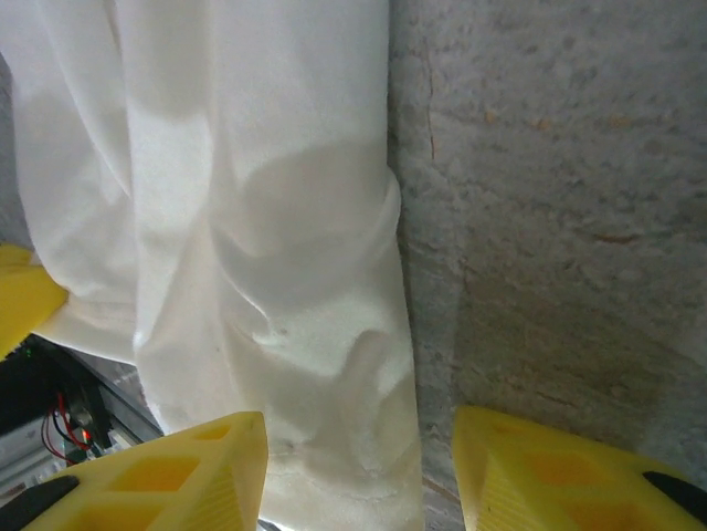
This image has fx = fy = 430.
true distance pixel 504,355 to pixel 611,112 ... 1.8 inches
true distance pixel 661,284 to pixel 418,294 ... 1.7 inches
true distance pixel 561,72 to pixel 243,328 ... 3.1 inches
pixel 504,355 depth (from camera) ... 3.2 inches
sensor-to-pixel 561,72 distance ... 2.4 inches
